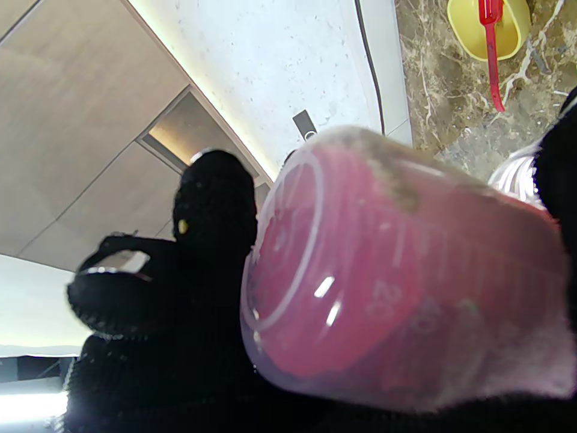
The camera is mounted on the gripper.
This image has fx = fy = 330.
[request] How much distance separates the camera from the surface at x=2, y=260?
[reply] I'd say 63 centimeters.
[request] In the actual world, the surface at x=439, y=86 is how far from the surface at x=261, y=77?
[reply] It comes to 39 centimeters.
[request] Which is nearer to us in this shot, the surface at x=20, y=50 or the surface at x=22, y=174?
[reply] Looks like the surface at x=20, y=50.
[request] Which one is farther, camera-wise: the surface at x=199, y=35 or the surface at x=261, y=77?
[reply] My answer is the surface at x=261, y=77.
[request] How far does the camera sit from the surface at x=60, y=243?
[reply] About 70 centimeters.
